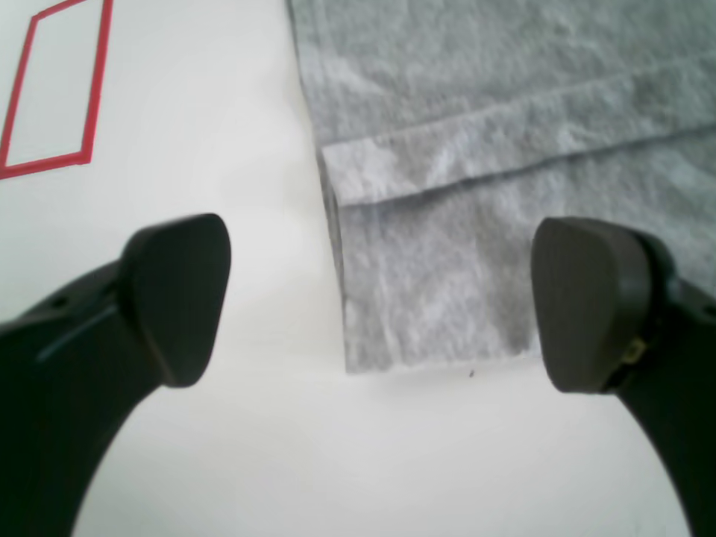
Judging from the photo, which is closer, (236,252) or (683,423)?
(683,423)

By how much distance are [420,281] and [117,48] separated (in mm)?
269

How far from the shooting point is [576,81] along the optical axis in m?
0.192

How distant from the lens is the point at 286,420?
0.187 m

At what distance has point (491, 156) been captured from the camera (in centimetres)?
19.2

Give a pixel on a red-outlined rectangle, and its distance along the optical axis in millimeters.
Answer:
[48,89], 300 millimeters

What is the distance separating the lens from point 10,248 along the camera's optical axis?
266 millimetres

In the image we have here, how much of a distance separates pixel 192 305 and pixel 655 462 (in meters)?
0.166

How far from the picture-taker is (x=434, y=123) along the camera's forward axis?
0.204 meters

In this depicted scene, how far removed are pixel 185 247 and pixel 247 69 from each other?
0.205 meters

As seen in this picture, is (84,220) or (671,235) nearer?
(671,235)

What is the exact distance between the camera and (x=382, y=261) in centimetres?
19.3

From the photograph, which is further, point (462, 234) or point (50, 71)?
point (50, 71)

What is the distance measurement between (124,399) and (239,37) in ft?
0.837

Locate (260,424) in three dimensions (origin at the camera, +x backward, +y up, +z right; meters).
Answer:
(-0.190, -0.072, -0.044)

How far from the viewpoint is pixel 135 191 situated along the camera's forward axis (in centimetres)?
24.8

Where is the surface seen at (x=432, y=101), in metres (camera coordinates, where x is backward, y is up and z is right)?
(-0.209, 0.087, 0.039)

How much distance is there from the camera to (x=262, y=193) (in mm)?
223
